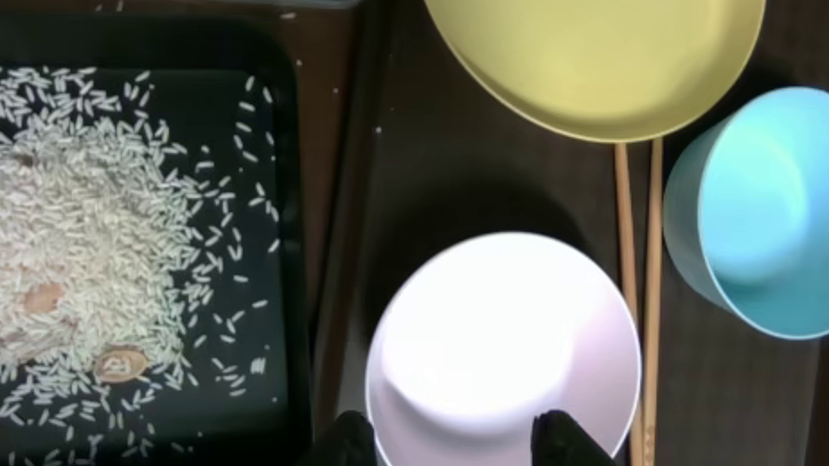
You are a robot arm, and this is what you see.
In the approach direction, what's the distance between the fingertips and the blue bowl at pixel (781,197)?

That'd be 22.8 cm.

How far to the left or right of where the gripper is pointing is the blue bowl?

18.5 cm right, roughly.

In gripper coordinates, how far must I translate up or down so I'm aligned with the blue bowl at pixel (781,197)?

Go 5.1 cm down.

